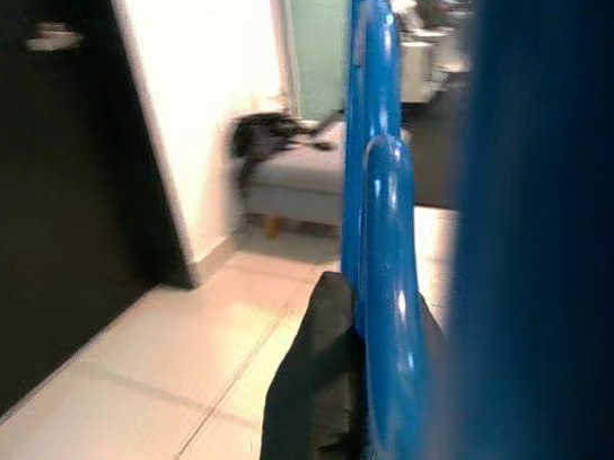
How much distance lies between the spot at [207, 443] and the blue bars at [374, 229], point to point (inches)? Format: JSON
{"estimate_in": 41.4}

Straight-line distance, the spot at [461, 291] to the spot at [208, 423] (inches)? Format: JSON
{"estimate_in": 43.3}

Can you see whether the blue bars at [374, 229] or the spot at [208, 423] is farther from the camera? Format: JSON
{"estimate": "spot at [208, 423]"}

Give me the depth of the spot at [461, 291]. (in inches) Format: JSON
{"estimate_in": 2.2}

Find the distance between the spot at [612, 404] and the camera. (in inches) Format: JSON
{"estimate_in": 2.1}

